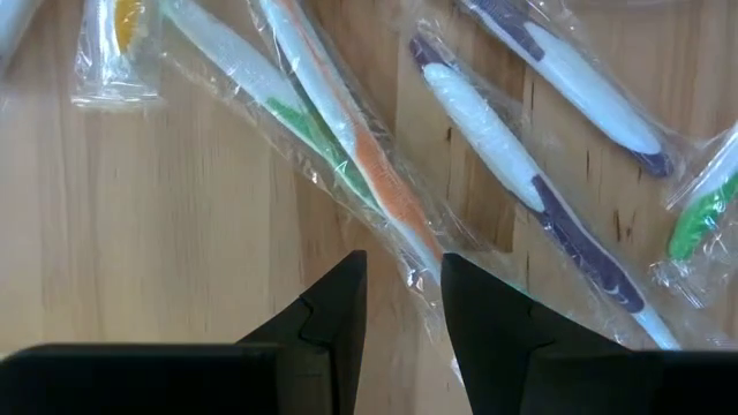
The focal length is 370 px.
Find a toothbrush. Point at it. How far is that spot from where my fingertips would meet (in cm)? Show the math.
Where the fingertips would meet: pixel (405, 276), depth ≈ 11.0 cm
Toothbrush: pixel (498, 148), depth ≈ 12.8 cm
Ahead = object depth − fingertip depth = 12.8 − 11.0 = 1.8 cm
Right of the fingertips ≈ 3.4 cm
Down from the fingertips ≈ -4.1 cm
Distance = √(ahead² + right² + down²) = √(1.8² + 3.4² + (-4.1)²) = 5.6 cm
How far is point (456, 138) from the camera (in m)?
0.14
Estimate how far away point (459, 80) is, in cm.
12.8
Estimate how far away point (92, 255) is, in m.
0.14
